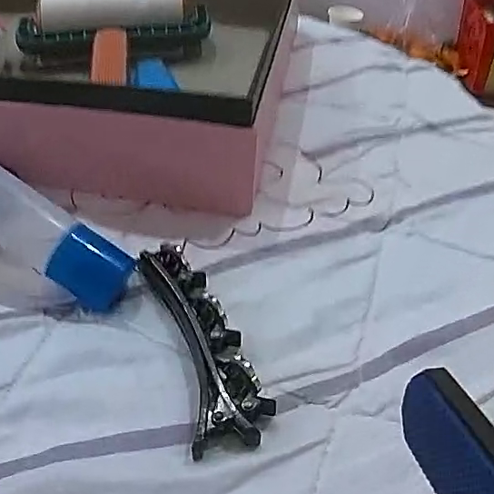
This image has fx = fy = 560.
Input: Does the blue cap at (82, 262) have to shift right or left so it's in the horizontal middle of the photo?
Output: Right
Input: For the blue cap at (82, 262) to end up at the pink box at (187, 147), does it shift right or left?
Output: Right
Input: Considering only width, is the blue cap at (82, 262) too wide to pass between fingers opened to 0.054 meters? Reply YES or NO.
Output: NO
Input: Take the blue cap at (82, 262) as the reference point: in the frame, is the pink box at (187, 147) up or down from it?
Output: Up
